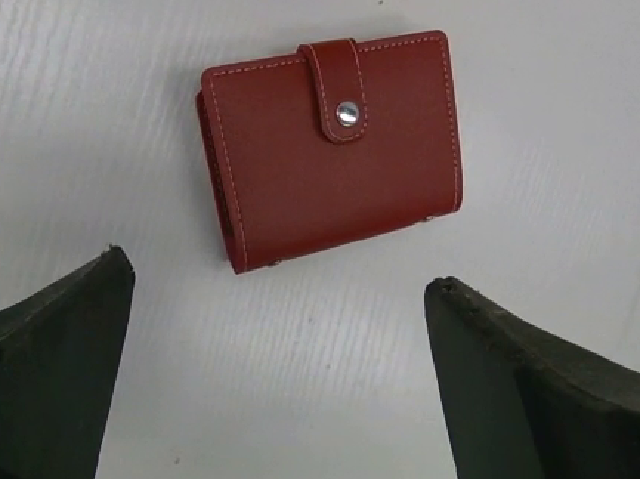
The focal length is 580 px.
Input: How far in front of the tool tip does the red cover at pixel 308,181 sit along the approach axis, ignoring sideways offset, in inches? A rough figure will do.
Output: 3 inches.
